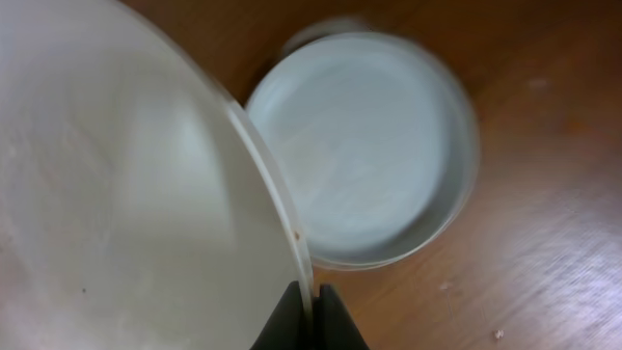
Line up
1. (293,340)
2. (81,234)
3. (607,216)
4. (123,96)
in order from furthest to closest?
(607,216)
(81,234)
(123,96)
(293,340)

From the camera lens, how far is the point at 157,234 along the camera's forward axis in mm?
117

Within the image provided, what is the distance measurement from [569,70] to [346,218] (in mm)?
217

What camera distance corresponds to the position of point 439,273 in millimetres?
278

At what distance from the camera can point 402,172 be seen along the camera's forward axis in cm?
27.3

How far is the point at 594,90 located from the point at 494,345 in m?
0.220

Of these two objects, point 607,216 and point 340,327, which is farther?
point 607,216

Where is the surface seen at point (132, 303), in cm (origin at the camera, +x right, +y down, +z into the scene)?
(-6.8, 4.9, 12.8)

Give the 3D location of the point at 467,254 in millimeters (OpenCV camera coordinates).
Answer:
(129, 66, 275)

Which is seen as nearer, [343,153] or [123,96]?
[123,96]

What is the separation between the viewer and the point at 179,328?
0.124 m

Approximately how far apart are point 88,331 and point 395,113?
240 mm

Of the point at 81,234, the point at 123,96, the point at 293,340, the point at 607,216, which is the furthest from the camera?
the point at 607,216

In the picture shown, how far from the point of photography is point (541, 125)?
0.271 metres

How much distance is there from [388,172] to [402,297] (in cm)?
10.5

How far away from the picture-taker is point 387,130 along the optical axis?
0.902 feet

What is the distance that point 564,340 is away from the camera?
264 millimetres

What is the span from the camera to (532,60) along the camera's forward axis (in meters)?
0.274

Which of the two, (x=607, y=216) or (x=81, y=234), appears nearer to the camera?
(x=81, y=234)

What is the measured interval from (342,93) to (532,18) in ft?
0.552

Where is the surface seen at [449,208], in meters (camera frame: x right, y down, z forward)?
(0.107, 0.026, 0.260)

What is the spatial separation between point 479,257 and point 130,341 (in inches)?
9.95

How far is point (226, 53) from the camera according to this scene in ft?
1.011
